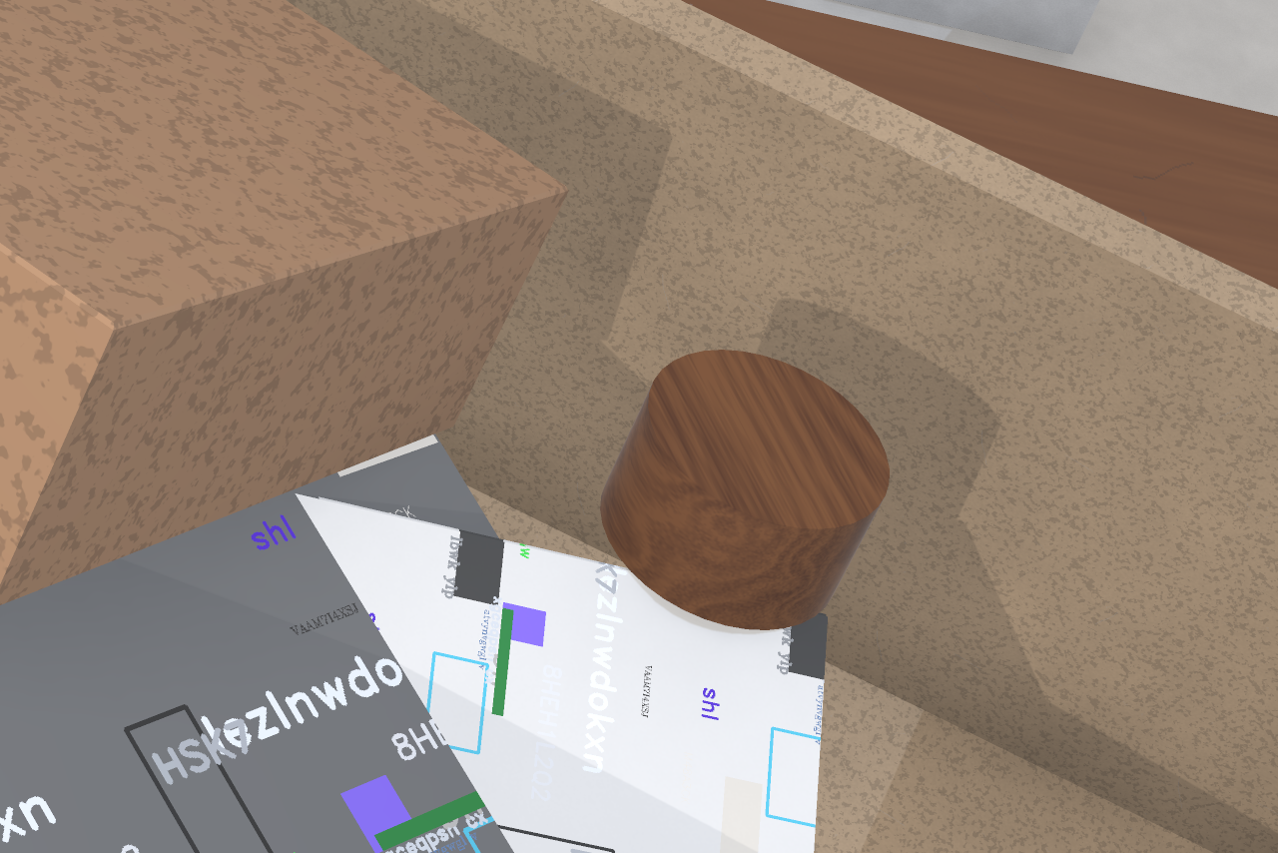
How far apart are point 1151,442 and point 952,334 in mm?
50

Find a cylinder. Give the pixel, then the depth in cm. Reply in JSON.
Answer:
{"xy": [744, 489], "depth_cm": 83.9}

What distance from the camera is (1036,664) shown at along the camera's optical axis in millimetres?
974

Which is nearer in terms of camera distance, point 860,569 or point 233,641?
point 233,641

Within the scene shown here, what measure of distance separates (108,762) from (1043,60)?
1.469 m

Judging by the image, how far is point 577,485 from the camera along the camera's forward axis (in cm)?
99.1

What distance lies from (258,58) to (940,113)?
13.35 inches

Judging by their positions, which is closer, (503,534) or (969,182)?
(969,182)

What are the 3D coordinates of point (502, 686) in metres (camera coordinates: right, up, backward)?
(-0.027, -0.052, -0.832)

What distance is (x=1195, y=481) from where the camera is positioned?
0.912 m

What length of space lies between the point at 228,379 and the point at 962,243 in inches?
7.92

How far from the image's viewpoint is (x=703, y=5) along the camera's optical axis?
1.131 m

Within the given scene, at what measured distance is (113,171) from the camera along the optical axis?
0.752 meters

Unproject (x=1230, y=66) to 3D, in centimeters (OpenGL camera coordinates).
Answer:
(31.7, 19.3, -222.5)

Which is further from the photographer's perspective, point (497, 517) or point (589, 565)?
point (497, 517)

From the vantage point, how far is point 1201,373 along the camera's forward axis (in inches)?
34.99

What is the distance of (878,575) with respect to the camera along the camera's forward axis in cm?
97.3

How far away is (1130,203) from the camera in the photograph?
1127 millimetres
